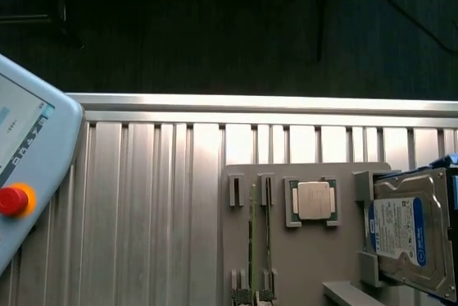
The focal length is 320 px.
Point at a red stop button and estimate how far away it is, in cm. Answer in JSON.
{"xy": [11, 199], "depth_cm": 32.5}
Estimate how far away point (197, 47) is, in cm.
130.8
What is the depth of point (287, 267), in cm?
38.0
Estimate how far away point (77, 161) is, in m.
0.388
